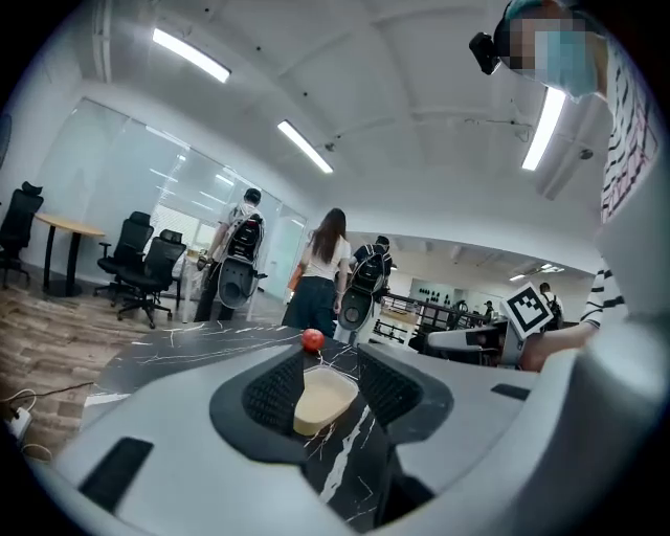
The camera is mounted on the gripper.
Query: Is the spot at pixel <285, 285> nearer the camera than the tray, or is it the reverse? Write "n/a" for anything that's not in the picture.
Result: the tray
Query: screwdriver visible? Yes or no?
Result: no
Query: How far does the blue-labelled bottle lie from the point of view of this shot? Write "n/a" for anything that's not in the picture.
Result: n/a
